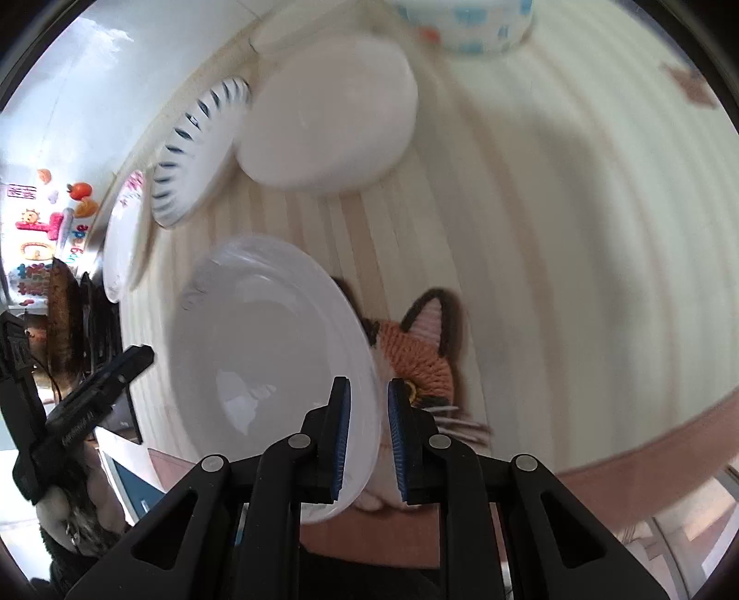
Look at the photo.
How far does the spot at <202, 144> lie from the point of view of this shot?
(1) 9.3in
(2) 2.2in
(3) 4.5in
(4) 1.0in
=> 1
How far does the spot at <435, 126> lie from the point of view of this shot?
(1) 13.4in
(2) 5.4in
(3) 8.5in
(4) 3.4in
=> 2
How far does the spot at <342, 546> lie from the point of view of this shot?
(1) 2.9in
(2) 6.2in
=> 2
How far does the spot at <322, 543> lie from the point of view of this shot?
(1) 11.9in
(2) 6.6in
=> 2
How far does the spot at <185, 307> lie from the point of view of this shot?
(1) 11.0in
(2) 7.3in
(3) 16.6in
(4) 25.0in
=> 2
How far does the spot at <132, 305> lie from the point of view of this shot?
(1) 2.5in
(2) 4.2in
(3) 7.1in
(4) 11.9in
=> 4
